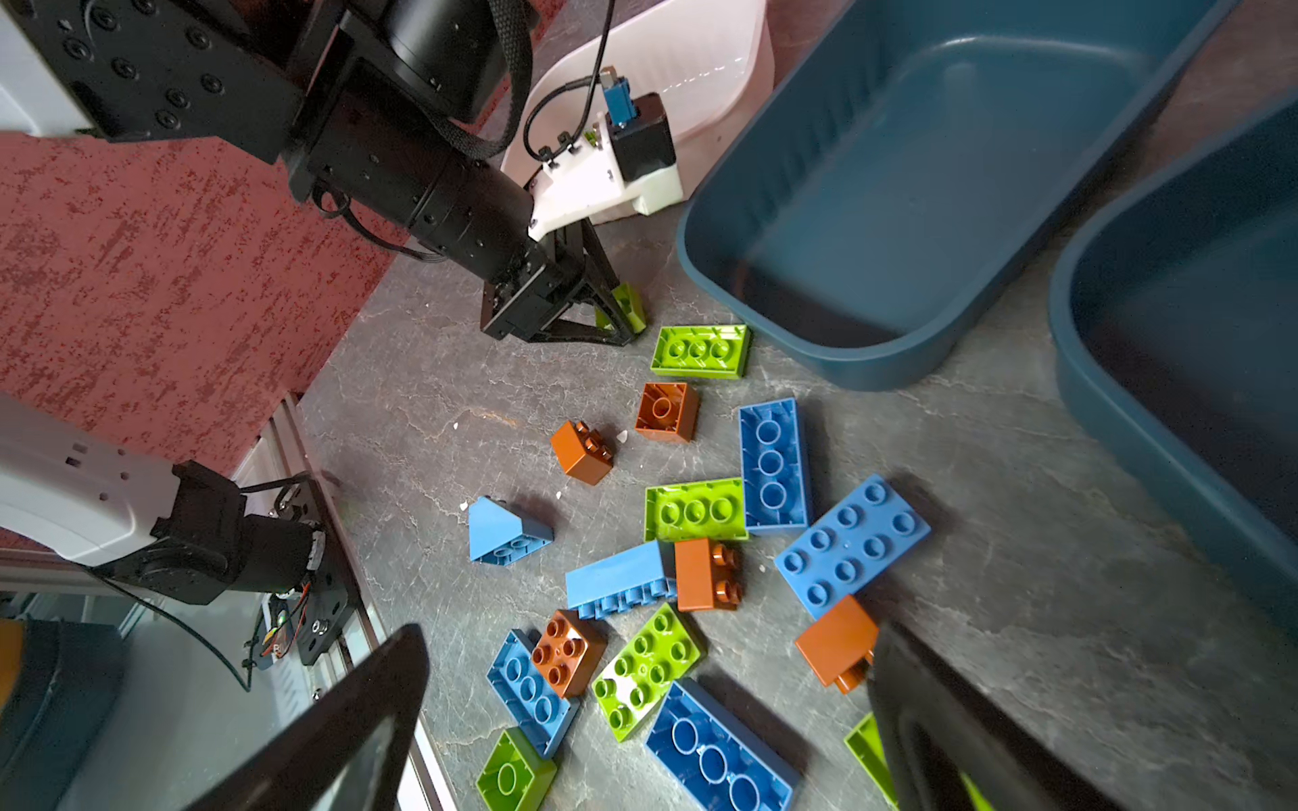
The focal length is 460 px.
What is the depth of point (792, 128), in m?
0.29
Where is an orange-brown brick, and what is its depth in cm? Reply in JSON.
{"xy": [835, 643], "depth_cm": 18.7}
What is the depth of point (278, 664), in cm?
42.9
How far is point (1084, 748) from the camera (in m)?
0.16
